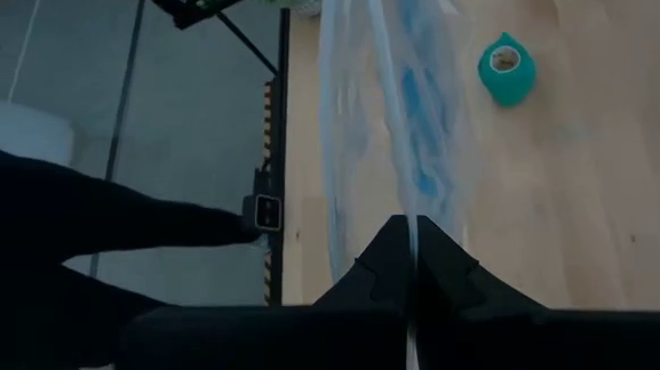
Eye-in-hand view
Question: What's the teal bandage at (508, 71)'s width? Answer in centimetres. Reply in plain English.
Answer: Something like 6.5 cm.

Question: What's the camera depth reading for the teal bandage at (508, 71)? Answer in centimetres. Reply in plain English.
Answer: I'd say 36.3 cm.

